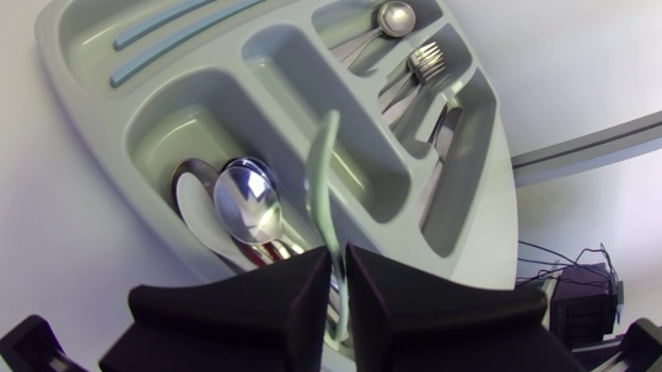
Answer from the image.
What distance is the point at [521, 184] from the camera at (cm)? Close to 47.9 cm.
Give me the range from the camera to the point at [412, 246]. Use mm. 160 mm or so.
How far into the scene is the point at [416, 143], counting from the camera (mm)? About 202 mm.
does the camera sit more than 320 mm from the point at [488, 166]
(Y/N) N.
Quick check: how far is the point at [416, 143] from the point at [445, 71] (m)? My estimate is 0.152 m.
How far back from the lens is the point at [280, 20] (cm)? 12.9 cm from the camera.
